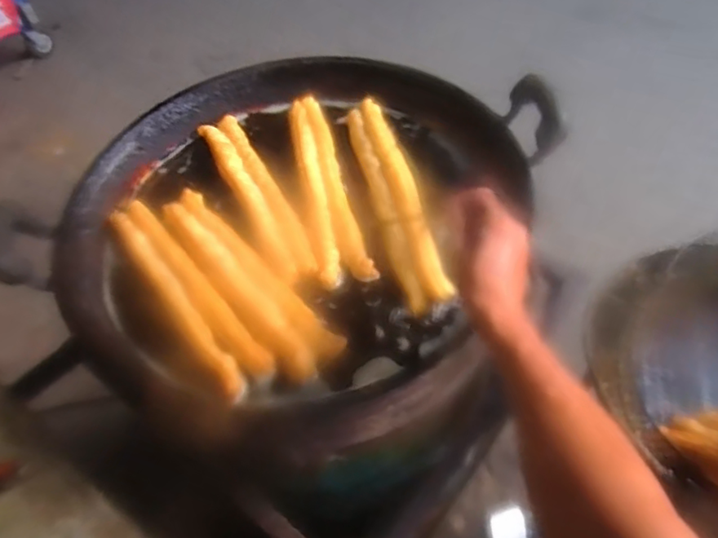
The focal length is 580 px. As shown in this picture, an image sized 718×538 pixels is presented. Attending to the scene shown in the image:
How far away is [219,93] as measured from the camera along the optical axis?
97.3 centimetres

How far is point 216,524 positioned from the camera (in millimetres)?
1256

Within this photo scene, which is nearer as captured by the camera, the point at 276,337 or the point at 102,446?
the point at 276,337

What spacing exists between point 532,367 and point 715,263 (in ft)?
1.929

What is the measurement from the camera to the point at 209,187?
91.8 cm

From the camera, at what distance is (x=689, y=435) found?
66.0 cm

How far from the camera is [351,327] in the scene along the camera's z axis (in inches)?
27.83

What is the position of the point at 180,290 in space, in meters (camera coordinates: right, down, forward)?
(-0.224, 0.027, 0.738)

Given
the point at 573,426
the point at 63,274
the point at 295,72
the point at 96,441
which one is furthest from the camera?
the point at 96,441

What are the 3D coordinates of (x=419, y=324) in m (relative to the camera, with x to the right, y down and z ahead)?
(0.076, 0.070, 0.718)

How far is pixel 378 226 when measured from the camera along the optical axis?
0.794m

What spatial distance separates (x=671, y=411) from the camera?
803 millimetres

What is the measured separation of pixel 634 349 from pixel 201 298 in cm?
62.1

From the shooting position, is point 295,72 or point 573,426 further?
point 295,72

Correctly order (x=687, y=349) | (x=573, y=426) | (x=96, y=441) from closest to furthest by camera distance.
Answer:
(x=573, y=426), (x=687, y=349), (x=96, y=441)

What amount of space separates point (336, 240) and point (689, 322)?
1.812 feet

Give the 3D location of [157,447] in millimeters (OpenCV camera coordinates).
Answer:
(-409, 365, 1197)

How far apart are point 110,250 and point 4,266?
0.156m

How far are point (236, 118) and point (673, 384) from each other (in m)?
0.807

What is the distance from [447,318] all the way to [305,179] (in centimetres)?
29.5

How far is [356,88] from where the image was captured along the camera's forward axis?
1.012 meters

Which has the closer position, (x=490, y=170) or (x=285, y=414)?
(x=285, y=414)

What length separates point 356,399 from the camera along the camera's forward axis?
66.6 centimetres
